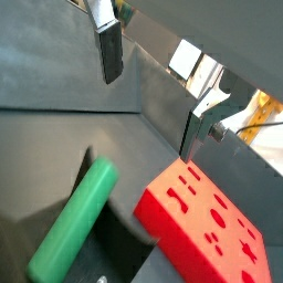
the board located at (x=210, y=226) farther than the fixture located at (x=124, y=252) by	10.4 cm.
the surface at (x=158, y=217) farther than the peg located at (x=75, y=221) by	11.3 cm.
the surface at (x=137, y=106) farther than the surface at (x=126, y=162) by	24.3 cm.
